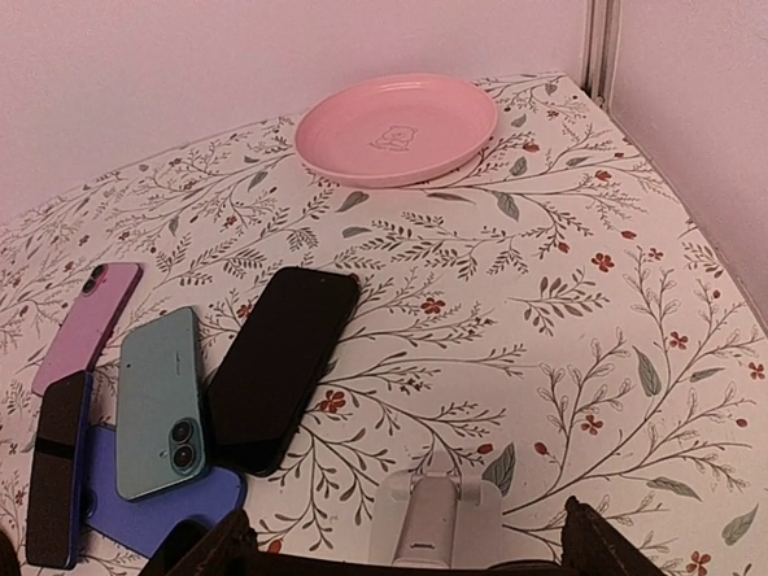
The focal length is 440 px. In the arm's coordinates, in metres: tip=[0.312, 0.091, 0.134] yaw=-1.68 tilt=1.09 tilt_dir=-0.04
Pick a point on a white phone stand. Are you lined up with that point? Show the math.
White phone stand: pixel (437, 526)
Where the gripper would land, going straight down: (437, 556)
Offset right in the picture ≈ -0.001 m
Offset up in the picture ≈ 0.014 m
Picture right, in the arm's axes = (cos(yaw), sin(yaw)) = (cos(-1.68), sin(-1.68)) = (-0.109, -0.994)
Picture up, in the arm's axes = (-sin(yaw), cos(yaw)) = (0.994, -0.109)
Move = offset right * picture right + offset up * picture up = -0.001 * (-0.109, -0.994) + 0.014 * (0.994, -0.109) = (0.014, -0.001) m
New position = tip + move = (0.312, 0.091) + (0.014, -0.001) = (0.326, 0.090) m
Length of the move = sqrt(0.014^2 + (-0.001)^2) = 0.014 m
Lined up (within 0.02 m)? 0.014 < 0.02, so yes
